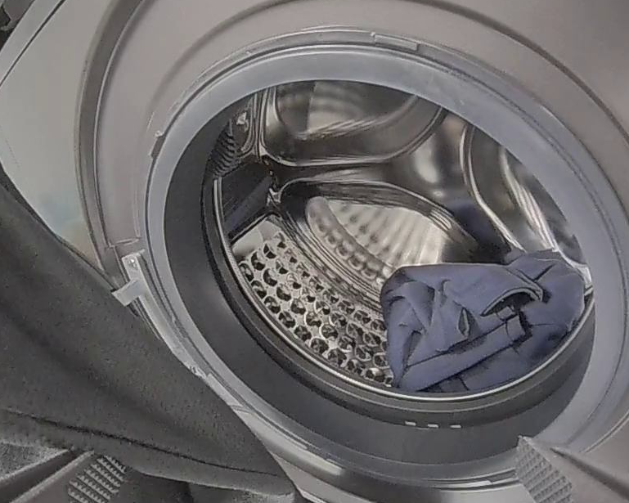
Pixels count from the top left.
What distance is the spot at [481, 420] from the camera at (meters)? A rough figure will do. Approx. 0.31 m
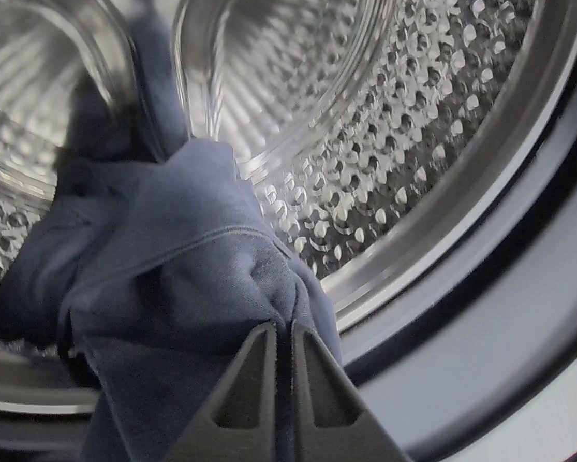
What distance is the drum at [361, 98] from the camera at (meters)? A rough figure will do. Approx. 0.28 m
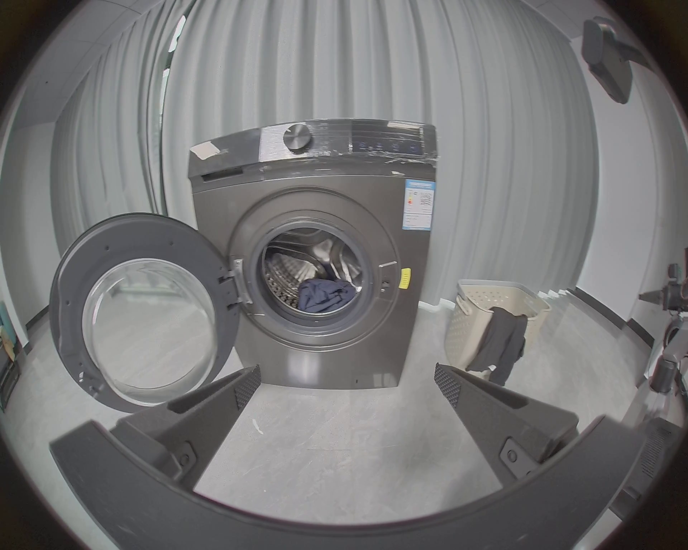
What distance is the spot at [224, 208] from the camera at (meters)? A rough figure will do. Approx. 0.39 m
